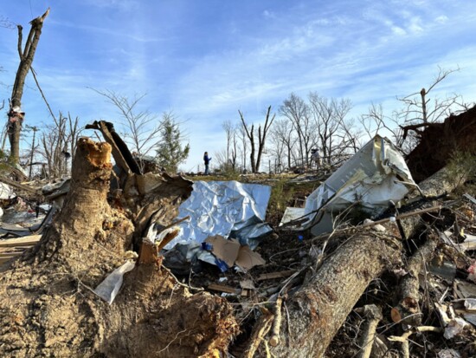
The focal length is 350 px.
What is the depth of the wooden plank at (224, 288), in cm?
378.1
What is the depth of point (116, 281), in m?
2.047
